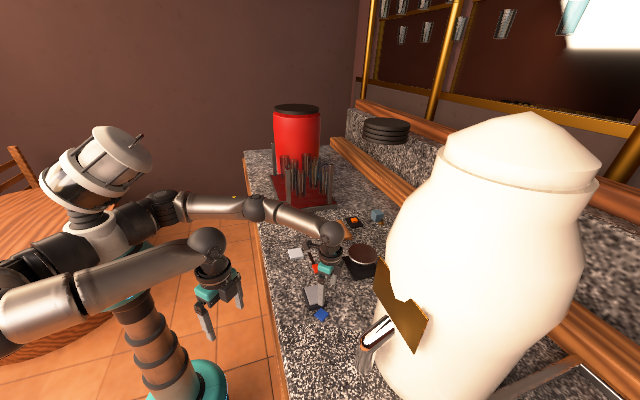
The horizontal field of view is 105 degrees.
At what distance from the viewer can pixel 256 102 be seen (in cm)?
283.7

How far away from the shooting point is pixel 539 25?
3.910ft

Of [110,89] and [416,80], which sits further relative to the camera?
[110,89]

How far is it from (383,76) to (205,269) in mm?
2539

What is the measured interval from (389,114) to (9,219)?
2.692 m

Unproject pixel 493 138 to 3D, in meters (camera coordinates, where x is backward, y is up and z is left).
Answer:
(-0.392, 0.098, -0.277)

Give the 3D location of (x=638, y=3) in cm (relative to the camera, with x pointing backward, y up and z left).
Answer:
(-90.3, 72.1, -116.9)

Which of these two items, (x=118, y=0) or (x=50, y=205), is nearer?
(x=50, y=205)

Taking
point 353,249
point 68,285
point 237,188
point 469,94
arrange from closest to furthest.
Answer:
point 68,285, point 353,249, point 469,94, point 237,188

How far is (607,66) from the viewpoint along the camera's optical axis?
0.997m

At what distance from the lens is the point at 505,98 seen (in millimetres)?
1384

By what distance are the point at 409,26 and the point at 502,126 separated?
2.122 m

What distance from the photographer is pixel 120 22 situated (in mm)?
2174

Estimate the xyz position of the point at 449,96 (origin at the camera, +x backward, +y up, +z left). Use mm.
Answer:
(-1712, 721, -902)

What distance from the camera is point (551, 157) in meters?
0.350

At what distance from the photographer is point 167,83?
8.170 ft

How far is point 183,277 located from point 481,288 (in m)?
2.384

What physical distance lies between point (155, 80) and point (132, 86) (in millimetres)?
219

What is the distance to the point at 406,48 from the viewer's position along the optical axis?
2.082m

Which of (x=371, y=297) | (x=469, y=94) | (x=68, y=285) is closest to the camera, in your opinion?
(x=68, y=285)

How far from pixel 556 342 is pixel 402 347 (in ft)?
2.014

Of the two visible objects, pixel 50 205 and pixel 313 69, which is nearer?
pixel 50 205

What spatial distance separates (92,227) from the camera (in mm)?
598
